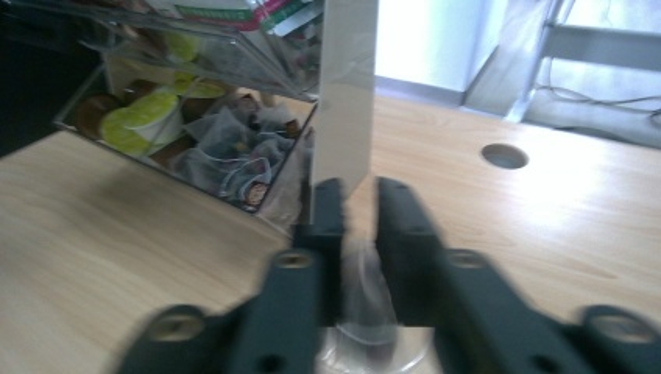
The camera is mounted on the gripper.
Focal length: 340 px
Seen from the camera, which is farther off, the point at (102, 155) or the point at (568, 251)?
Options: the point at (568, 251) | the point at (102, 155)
the point at (102, 155)
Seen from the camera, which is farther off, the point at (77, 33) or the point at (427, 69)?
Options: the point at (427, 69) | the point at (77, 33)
the point at (427, 69)
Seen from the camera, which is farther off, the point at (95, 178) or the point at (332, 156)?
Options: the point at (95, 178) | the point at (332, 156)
the point at (95, 178)
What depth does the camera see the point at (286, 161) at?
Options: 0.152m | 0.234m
0.234m
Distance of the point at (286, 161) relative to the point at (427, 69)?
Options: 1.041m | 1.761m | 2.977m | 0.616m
1.761m
